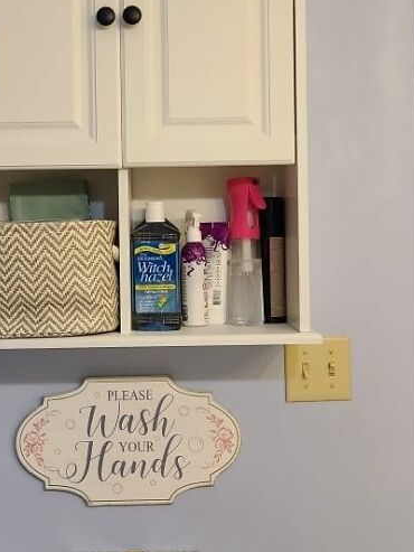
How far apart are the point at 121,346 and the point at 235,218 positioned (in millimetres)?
271

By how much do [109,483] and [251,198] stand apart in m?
0.51

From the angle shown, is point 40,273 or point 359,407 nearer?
point 40,273

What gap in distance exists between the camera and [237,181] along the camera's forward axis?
4.79 ft

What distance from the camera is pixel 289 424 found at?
1569 mm

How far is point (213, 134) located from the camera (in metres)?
1.34

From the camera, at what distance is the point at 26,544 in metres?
1.54

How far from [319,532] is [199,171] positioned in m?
0.62

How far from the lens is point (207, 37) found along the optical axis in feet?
4.37

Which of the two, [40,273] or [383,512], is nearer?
[40,273]

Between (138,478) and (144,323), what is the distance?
30 cm

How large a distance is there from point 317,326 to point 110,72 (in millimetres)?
548

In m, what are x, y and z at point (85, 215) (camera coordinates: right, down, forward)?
(-0.19, -0.09, 1.47)

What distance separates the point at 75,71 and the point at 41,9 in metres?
0.10

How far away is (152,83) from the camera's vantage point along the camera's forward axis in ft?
4.38

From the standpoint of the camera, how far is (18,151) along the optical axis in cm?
132

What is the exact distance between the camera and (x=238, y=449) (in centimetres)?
156

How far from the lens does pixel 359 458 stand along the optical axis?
5.18ft

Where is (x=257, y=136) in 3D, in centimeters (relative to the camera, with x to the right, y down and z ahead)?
(7, -20, 134)

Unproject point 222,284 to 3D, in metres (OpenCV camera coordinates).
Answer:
(0.02, 0.01, 1.48)
